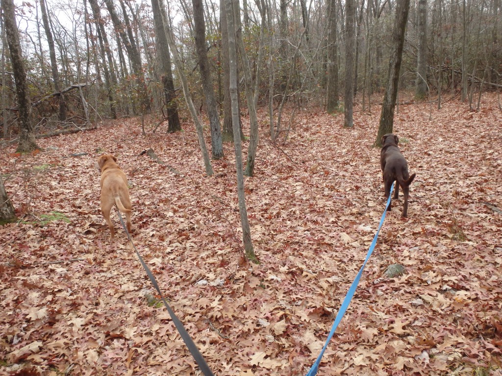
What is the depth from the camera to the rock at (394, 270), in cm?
429.7
